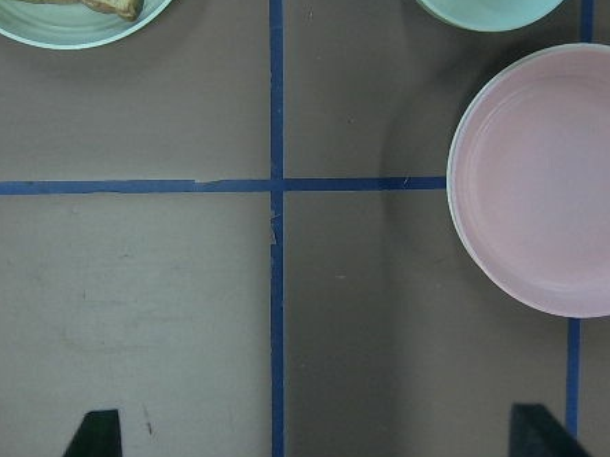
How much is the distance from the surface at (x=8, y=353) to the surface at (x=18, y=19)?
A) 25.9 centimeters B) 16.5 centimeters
A
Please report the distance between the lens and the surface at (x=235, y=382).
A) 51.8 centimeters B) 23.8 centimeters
A
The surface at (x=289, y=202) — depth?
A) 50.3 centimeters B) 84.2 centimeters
A
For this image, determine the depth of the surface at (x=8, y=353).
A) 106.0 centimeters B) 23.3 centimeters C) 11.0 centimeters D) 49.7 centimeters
D
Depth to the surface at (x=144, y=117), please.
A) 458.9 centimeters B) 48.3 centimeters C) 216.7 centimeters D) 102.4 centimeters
B
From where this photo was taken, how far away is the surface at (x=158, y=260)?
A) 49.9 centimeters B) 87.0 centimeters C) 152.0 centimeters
A
